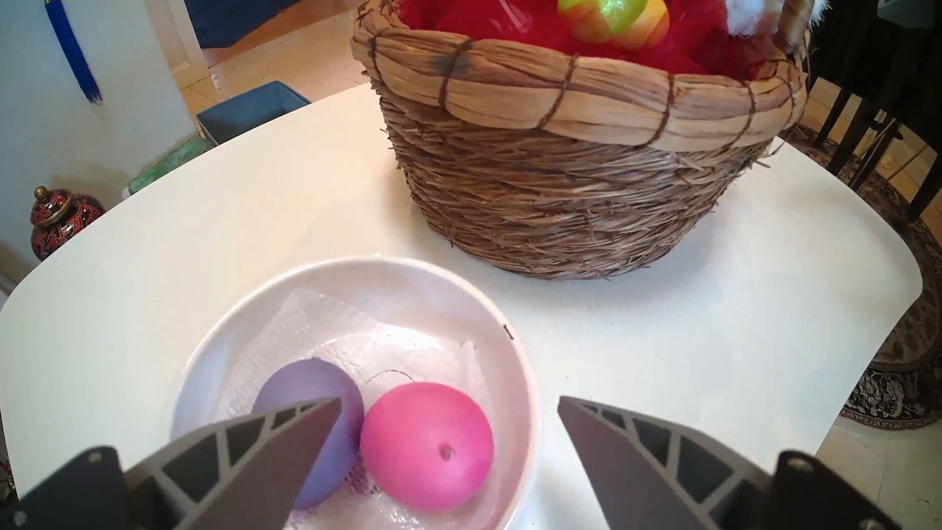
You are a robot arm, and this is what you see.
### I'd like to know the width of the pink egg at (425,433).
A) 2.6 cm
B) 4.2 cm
B

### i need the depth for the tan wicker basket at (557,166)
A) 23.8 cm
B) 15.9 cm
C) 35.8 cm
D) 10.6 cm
B

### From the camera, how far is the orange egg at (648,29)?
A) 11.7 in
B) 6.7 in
B

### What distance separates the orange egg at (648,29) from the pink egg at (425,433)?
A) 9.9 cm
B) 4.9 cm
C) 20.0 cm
C

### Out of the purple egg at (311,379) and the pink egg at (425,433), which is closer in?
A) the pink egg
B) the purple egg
A

